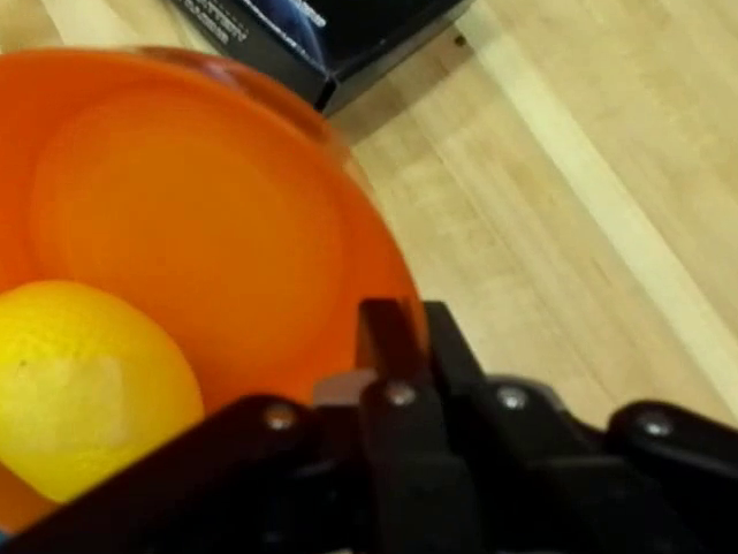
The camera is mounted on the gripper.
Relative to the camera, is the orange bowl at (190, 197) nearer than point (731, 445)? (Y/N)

N.

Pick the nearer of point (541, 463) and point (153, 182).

Should be point (541, 463).

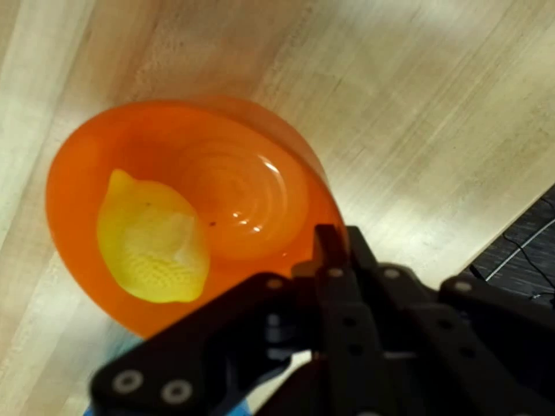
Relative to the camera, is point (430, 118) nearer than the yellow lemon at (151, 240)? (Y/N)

N.

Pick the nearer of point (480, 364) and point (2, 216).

Should be point (480, 364).

